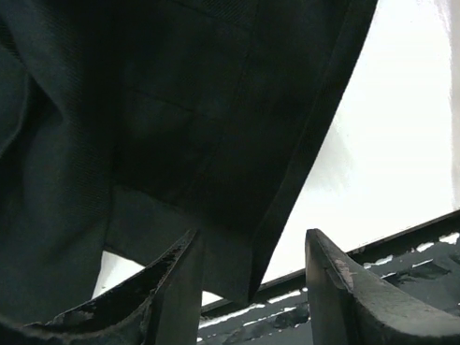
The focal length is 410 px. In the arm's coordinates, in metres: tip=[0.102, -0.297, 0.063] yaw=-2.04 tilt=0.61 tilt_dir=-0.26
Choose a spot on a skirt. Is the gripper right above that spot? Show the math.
Skirt: pixel (91, 103)
Going straight down, the gripper lands at: (266, 205)
Error right in the image: about -0.060 m
Error up in the image: about 0.048 m
Image right, in the arm's axes = (cos(yaw), sin(yaw)) = (cos(-2.04), sin(-2.04)) = (-0.452, -0.892)
Image up, in the arm's axes = (-sin(yaw), cos(yaw)) = (0.892, -0.452)
Move = error right * image right + error up * image up = -0.060 * (-0.452, -0.892) + 0.048 * (0.892, -0.452) = (0.070, 0.032) m
Goal = tip + move = (0.102, -0.297) + (0.070, 0.032) = (0.172, -0.265) m
Length of the move = sqrt(0.070^2 + 0.032^2) = 0.077 m
Lined up (within 0.02 m)? 0.077 >= 0.02, so no
